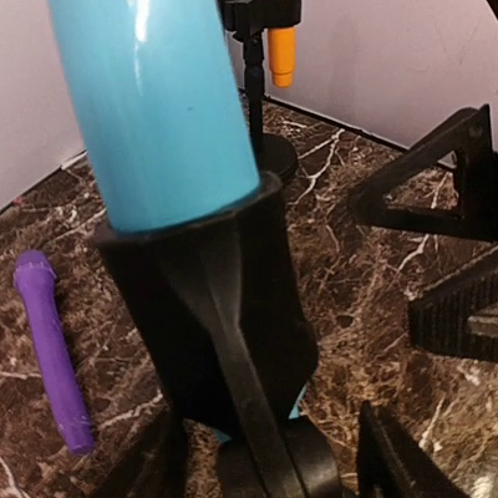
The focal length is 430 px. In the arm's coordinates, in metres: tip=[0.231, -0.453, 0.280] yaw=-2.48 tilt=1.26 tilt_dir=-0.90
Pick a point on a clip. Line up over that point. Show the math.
Clip: at (211, 300)
Spot straight below the gripper: (272, 428)
Error right in the image ≈ -0.010 m
Error up in the image ≈ 0.009 m
Image right, in the arm's axes = (cos(yaw), sin(yaw)) = (cos(-2.48), sin(-2.48)) = (-0.789, -0.614)
Image up, in the arm's axes = (-sin(yaw), cos(yaw)) = (0.614, -0.789)
Move = error right × image right + error up × image up = -0.010 × (-0.789, -0.614) + 0.009 × (0.614, -0.789) = (0.013, -0.001) m
Target = tip + move = (0.231, -0.453) + (0.013, -0.001) = (0.244, -0.454) m
Length of the move = √(0.013² + (-0.001)²) = 0.013 m
Lined up to begin with (within 0.02 m)? 0.013 < 0.02, so yes
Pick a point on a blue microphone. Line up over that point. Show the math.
Blue microphone: at (142, 64)
Spot straight below the gripper: (272, 428)
Error right in the image ≈ -0.021 m
Error up in the image ≈ 0.035 m
Image right, in the arm's axes = (cos(yaw), sin(yaw)) = (cos(-2.48), sin(-2.48)) = (-0.789, -0.614)
Image up, in the arm's axes = (-sin(yaw), cos(yaw)) = (0.614, -0.789)
Move = error right × image right + error up × image up = -0.021 × (-0.789, -0.614) + 0.035 × (0.614, -0.789) = (0.038, -0.015) m
Target = tip + move = (0.231, -0.453) + (0.038, -0.015) = (0.269, -0.468) m
Length of the move = √(0.038² + (-0.015)²) = 0.041 m
Lined up to begin with (within 0.02 m)? 0.041 ≥ 0.02, so no
